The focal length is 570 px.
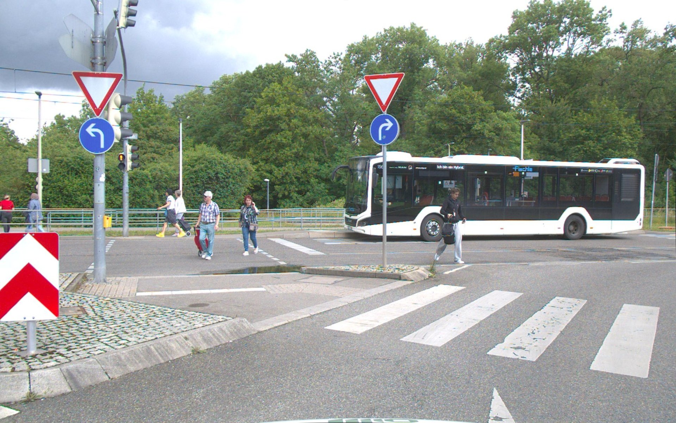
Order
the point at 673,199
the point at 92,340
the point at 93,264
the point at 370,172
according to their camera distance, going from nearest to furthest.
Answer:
the point at 92,340 → the point at 93,264 → the point at 370,172 → the point at 673,199

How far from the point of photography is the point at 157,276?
10.9 m

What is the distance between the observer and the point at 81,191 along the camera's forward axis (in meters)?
34.6

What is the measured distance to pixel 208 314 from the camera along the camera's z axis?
22.3ft

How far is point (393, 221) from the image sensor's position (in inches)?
786

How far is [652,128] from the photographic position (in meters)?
65.0

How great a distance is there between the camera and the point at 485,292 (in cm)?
954

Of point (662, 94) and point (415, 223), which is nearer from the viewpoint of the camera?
point (415, 223)

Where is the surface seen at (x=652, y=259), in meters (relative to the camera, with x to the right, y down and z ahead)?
(8.06, 1.28, 14.82)

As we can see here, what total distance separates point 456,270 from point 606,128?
160 ft

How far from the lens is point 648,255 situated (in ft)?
52.3

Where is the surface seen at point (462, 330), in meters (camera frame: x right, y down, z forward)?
(1.41, 1.39, 6.75)

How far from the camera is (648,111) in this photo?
62595 millimetres

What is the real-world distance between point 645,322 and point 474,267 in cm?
542

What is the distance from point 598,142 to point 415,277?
49776 millimetres

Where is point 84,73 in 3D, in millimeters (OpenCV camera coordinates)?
(-4393, -2170, 9651)

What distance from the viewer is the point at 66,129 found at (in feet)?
201

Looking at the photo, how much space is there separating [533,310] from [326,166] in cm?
5685

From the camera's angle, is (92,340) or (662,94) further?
(662,94)

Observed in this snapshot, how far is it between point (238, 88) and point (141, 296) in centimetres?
7152

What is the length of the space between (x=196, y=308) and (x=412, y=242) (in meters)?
12.7

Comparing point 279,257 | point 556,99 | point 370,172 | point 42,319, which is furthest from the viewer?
point 556,99

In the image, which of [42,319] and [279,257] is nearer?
[42,319]
